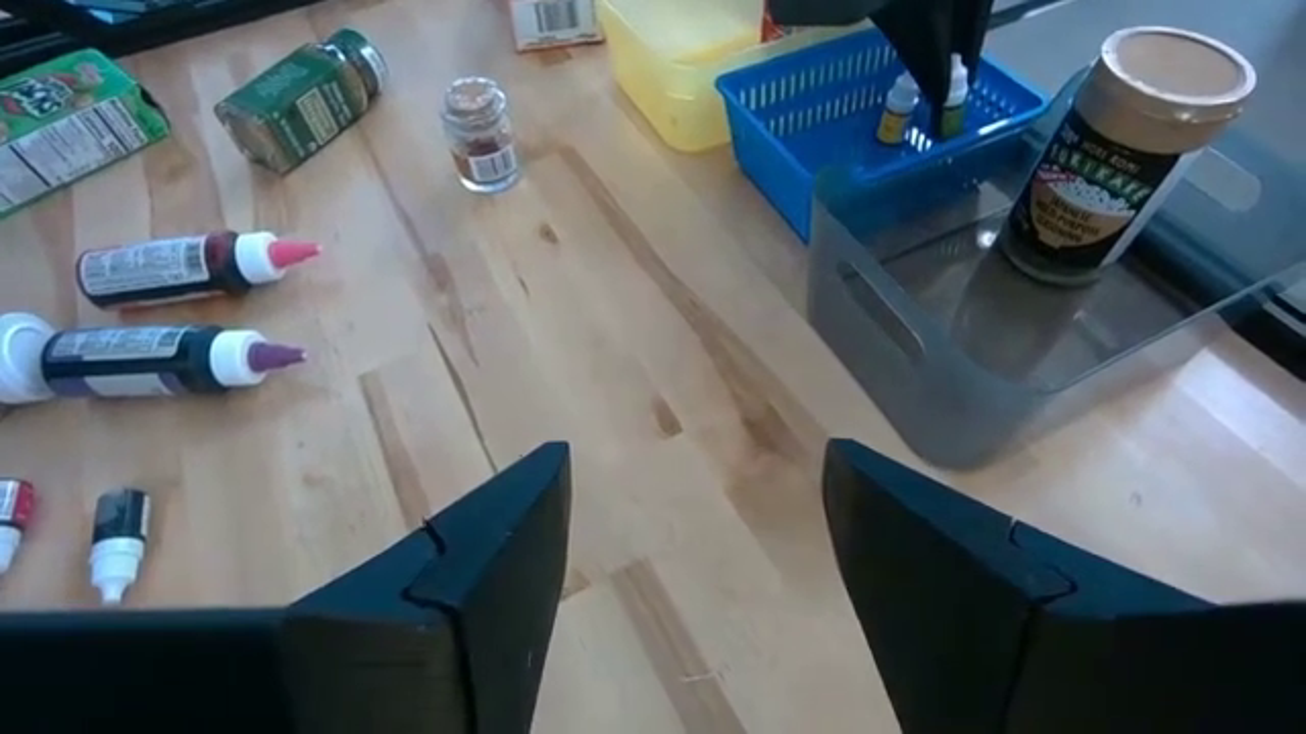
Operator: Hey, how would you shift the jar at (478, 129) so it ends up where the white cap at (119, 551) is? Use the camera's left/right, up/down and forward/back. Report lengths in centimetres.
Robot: left 12.4 cm / down 21.5 cm / back 10.8 cm
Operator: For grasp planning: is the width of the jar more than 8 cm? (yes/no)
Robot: no
